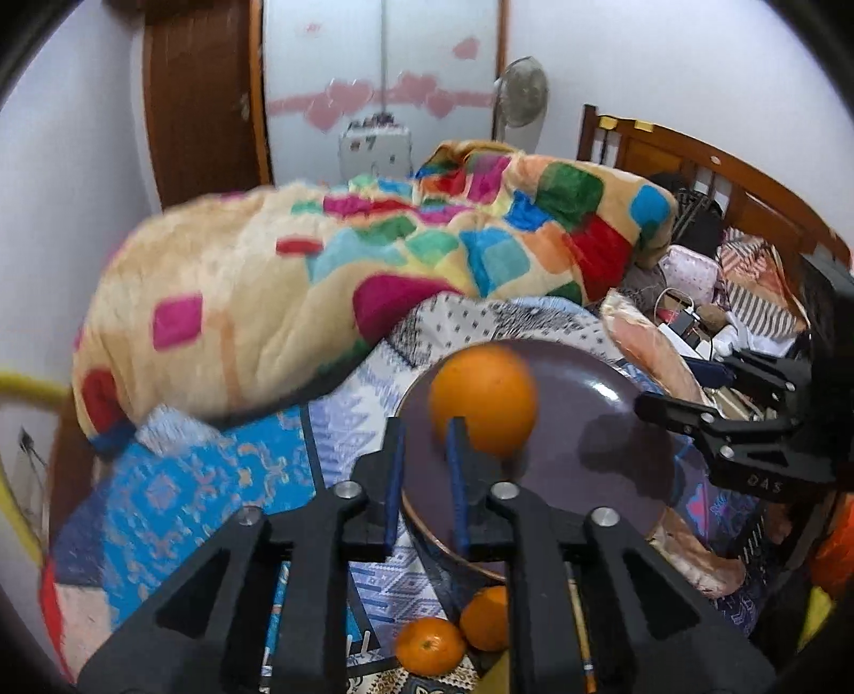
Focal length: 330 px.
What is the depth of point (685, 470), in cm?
18.1
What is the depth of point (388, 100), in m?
1.515
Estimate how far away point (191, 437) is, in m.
0.292
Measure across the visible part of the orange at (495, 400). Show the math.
True span ≈ 6.7 cm
Endpoints: (431, 384), (538, 412)
Span in the image = √((538 − 431)² + (412 − 384)²) = 111 px
